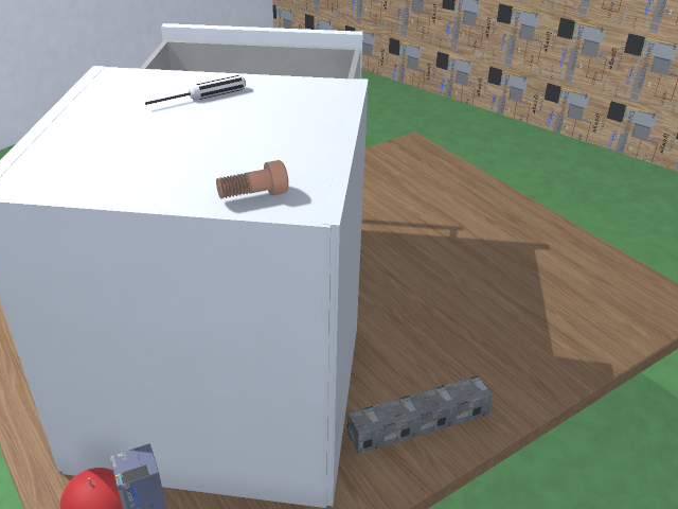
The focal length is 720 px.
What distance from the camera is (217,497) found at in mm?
874

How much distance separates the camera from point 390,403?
37.46 inches

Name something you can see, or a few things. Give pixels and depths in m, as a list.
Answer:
- bolt (255,181): 0.644 m
- screwdriver (210,89): 0.823 m
- box (418,414): 0.938 m

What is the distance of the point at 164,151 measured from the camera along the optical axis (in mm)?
729

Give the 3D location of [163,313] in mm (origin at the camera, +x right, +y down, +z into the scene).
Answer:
(-174, 58, 708)

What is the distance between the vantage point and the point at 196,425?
31.71 inches

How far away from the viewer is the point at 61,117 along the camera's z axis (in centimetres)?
78.9

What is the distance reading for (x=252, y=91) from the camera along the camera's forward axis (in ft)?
2.781

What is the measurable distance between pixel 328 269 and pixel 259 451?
0.281m

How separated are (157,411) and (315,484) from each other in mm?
203

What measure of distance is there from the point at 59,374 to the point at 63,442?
12.2cm

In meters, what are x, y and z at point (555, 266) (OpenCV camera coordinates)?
(0.371, 0.021, 1.262)

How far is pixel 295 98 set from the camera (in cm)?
83.5

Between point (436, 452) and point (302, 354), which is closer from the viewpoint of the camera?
point (302, 354)

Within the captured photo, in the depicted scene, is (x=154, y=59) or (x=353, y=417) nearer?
(x=353, y=417)

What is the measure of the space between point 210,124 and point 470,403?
1.623 feet

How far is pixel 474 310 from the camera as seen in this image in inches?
45.89

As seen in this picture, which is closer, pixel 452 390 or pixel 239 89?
pixel 239 89
